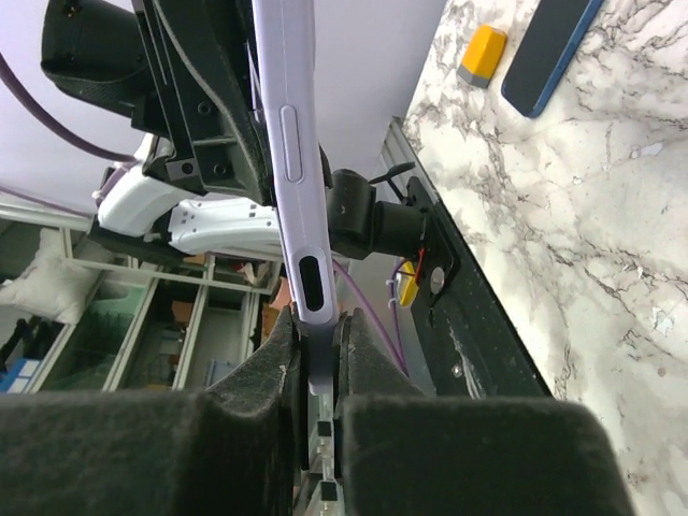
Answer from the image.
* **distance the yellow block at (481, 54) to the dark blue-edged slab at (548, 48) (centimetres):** 9
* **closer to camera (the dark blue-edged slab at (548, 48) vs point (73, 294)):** dark blue-edged slab at (548, 48)
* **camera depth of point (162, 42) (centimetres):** 19
